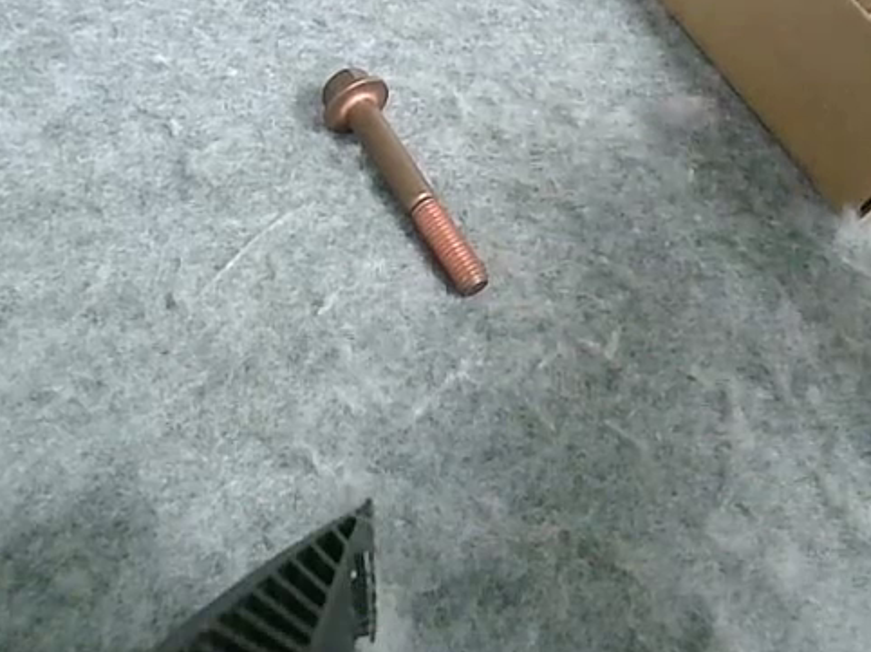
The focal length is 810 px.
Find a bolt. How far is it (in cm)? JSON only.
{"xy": [403, 183], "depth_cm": 23.2}
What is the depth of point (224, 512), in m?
0.182
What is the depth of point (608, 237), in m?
0.249
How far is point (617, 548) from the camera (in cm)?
19.8
